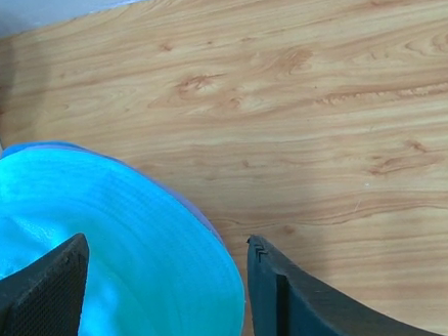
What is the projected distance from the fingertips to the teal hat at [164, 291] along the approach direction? Approx. 35 mm
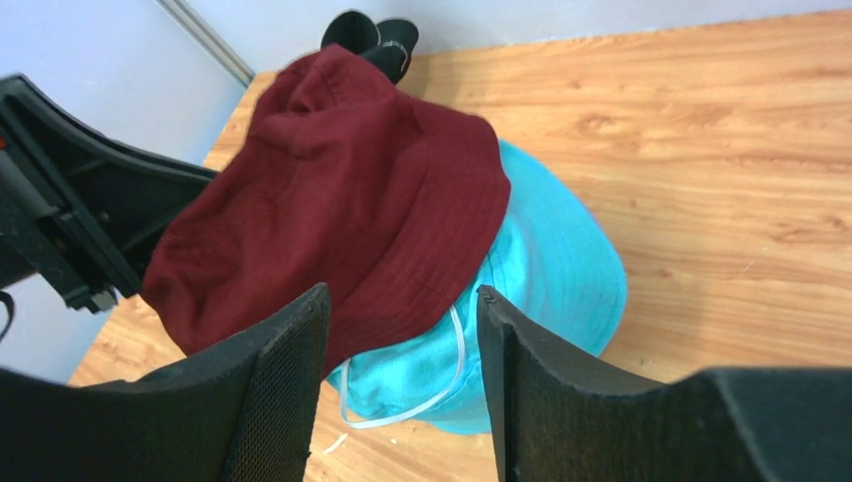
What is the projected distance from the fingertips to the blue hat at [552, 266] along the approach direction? Approx. 75 mm
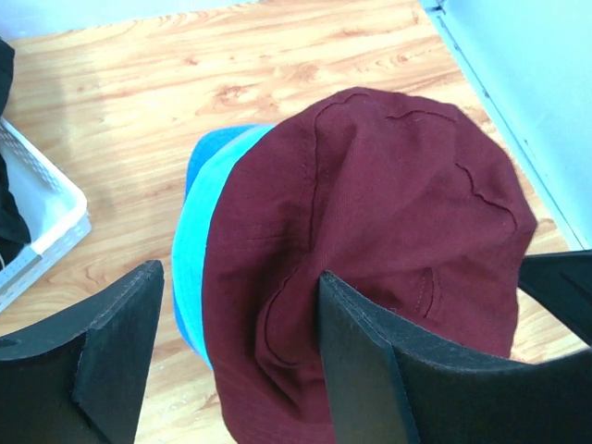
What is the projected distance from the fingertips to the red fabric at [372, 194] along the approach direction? Approx. 6 mm
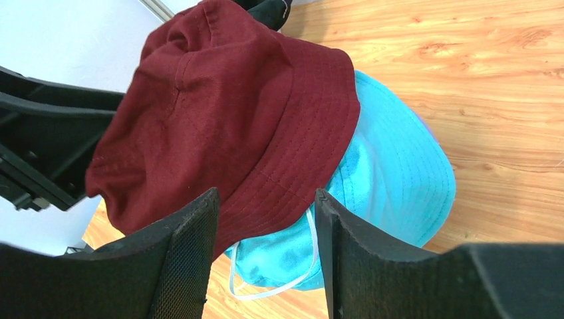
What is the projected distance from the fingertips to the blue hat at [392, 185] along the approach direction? Approx. 42 mm
